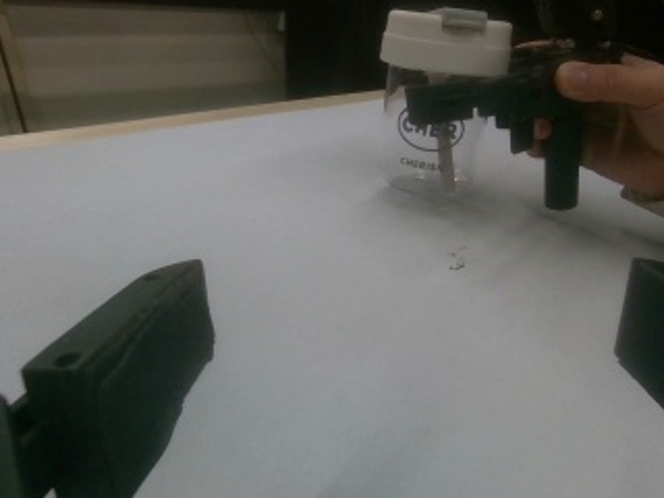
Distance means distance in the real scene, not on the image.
Can you estimate how far pixel (69, 191) is from pixel (295, 426)?
0.241 m

From where the camera sits, does pixel (295, 426) lie nearer than pixel (391, 23)?
yes

Find the distance between pixel (461, 391) and the camera.
0.182 m

Find the depth of pixel (258, 250).
0.265 m

I'd like the distance from the camera to pixel (69, 191).
0.312 m

Let me check the distance from pixel (644, 455) to pixel (391, 23).
0.264 m

